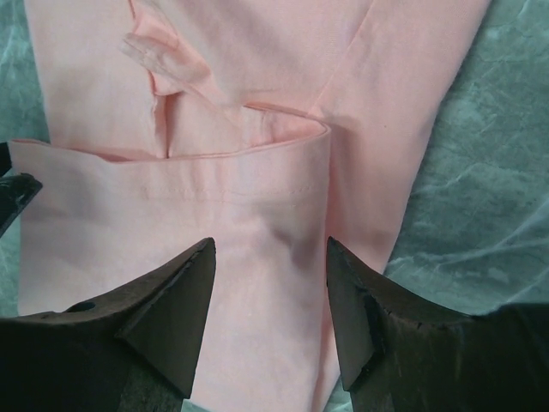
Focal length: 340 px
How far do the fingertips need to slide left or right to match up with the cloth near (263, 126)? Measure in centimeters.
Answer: Left by 0.3 cm.
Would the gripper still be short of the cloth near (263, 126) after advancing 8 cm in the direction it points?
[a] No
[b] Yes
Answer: [a]
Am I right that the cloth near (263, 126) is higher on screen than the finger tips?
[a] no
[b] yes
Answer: [b]
